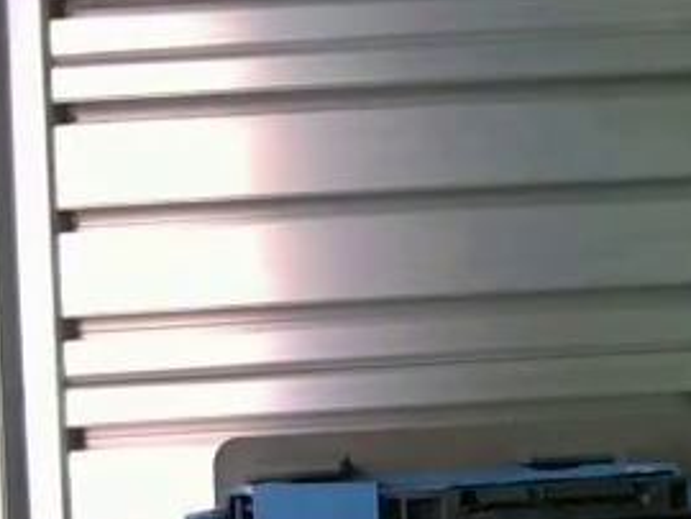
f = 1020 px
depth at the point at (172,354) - 373 mm
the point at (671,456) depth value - 353 mm
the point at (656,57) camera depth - 383 mm
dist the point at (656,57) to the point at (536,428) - 145 mm
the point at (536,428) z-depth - 356 mm
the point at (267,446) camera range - 359 mm
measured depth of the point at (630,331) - 366 mm
